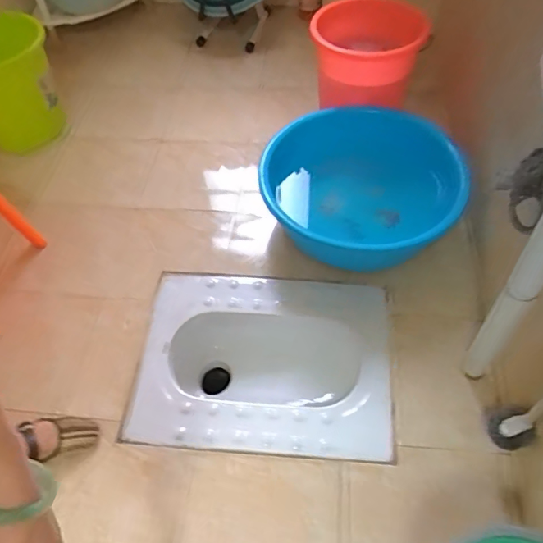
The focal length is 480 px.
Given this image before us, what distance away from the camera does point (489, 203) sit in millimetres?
1106

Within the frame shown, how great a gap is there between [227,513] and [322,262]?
0.59 metres

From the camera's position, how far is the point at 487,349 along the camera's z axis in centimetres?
95.0

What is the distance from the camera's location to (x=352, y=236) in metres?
1.23

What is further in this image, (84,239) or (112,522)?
(84,239)

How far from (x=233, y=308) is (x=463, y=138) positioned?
3.524 feet

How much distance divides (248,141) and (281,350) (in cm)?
66.1

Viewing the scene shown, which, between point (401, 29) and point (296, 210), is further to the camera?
point (296, 210)

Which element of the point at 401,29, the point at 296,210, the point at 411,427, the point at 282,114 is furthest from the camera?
the point at 282,114

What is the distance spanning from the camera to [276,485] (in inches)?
34.99

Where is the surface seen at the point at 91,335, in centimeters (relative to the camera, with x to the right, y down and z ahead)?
(-41.8, 14.8, 110.9)

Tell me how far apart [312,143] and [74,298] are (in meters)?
0.76

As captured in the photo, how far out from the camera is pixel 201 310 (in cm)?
116.1

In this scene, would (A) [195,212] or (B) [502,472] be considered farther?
(A) [195,212]

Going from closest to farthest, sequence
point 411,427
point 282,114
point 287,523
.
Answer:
point 287,523 → point 411,427 → point 282,114

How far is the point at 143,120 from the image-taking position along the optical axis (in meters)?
1.61

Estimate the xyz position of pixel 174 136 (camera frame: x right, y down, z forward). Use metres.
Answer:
(-0.305, -0.424, 1.502)

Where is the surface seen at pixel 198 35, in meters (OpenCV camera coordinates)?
(-0.266, -0.866, 1.755)

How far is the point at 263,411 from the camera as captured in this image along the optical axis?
39.25 inches

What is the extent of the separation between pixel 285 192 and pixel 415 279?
48.0cm

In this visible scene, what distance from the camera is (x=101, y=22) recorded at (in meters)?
1.86

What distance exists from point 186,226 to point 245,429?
575mm

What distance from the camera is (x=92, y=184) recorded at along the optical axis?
1425 millimetres
